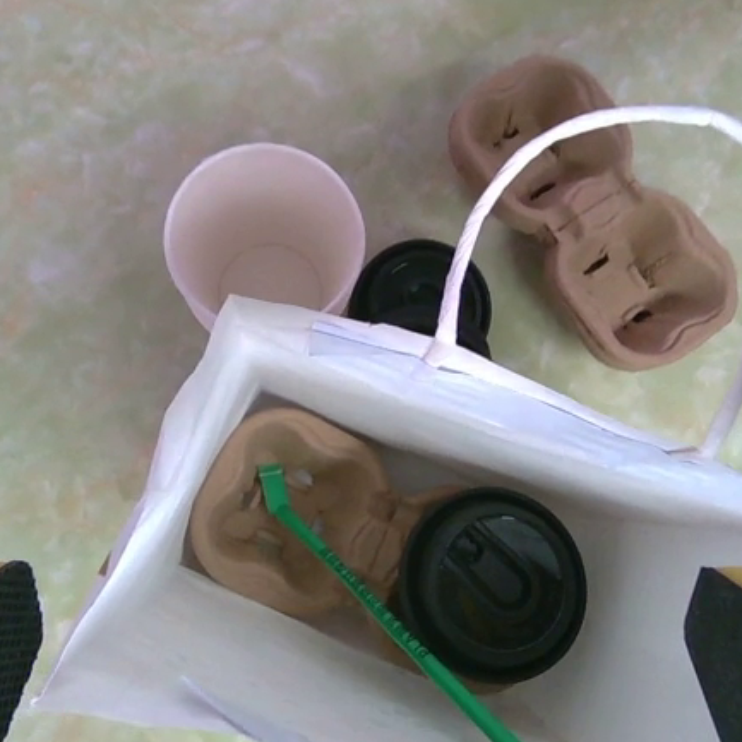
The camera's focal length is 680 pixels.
[request] If grasping right here misses the green stick at (x=275, y=490), was the gripper too far to the left or right in the camera view?
[reply] right
[request] Fill the blank with right or left so the sentence is incorrect for the camera view: 'The gripper is not to the ___ of the green stick at (x=275, y=490).'
[reply] right
